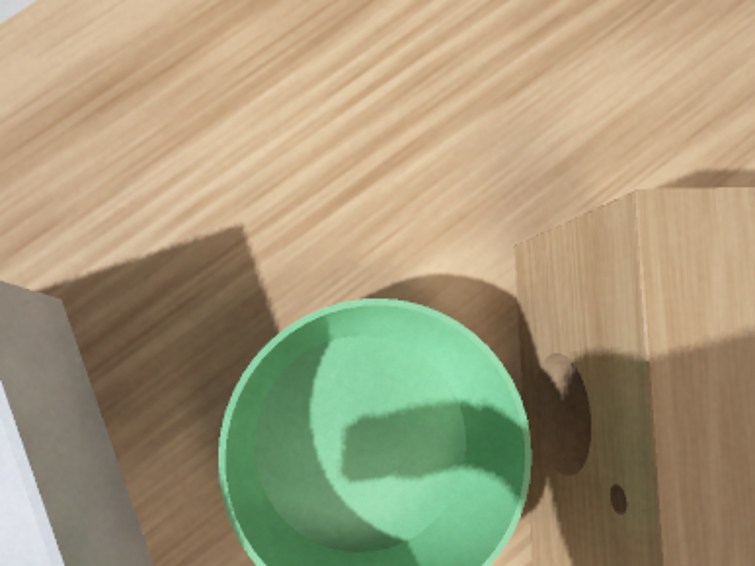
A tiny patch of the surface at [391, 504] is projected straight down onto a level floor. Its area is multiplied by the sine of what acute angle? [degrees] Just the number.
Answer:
90
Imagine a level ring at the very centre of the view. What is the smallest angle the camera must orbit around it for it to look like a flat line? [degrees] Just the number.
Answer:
78
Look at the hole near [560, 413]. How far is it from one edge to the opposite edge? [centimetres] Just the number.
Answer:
3.5
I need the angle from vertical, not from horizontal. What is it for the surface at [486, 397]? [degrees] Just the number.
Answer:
14
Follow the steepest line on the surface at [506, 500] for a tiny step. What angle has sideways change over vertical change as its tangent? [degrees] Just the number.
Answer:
5
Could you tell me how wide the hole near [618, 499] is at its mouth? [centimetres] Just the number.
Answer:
0.7
